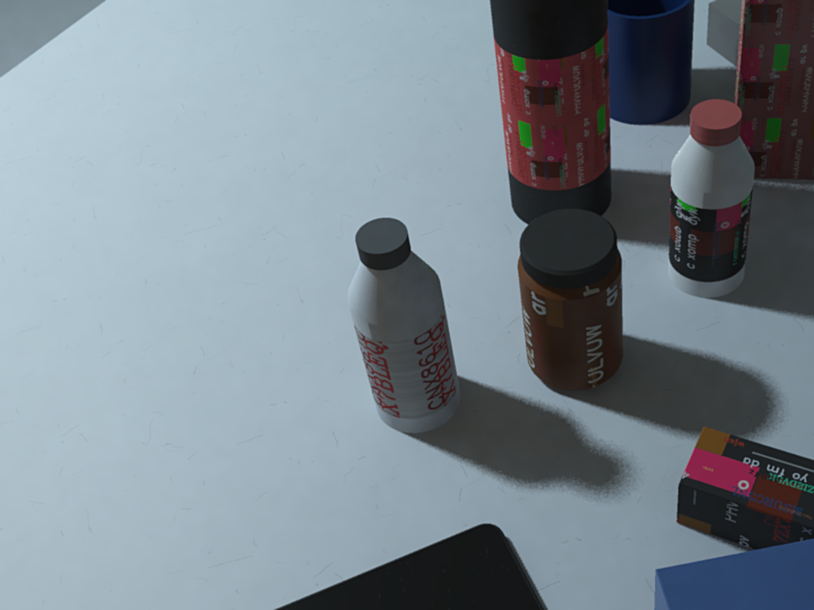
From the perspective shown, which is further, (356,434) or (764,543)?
(356,434)

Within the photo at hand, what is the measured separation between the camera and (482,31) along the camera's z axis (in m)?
1.02

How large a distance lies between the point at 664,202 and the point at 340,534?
1.160ft

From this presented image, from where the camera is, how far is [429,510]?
0.66m

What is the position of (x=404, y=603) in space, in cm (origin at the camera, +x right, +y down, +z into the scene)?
(-0.2, 16.6, 61.4)

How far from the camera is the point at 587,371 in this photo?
2.265 feet

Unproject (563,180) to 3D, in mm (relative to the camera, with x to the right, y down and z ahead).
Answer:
(111, -88, 781)

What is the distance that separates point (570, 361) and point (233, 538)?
23.3cm

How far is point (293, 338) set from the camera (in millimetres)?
780

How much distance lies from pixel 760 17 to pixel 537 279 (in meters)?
0.25

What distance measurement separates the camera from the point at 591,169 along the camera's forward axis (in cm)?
78.2

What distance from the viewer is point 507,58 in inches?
28.57

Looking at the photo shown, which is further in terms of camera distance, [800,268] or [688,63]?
[688,63]

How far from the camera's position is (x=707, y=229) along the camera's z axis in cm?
70.5

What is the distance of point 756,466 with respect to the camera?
60.5 cm

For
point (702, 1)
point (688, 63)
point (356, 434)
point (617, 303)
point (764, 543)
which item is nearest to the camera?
point (764, 543)

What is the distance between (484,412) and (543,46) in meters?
0.24
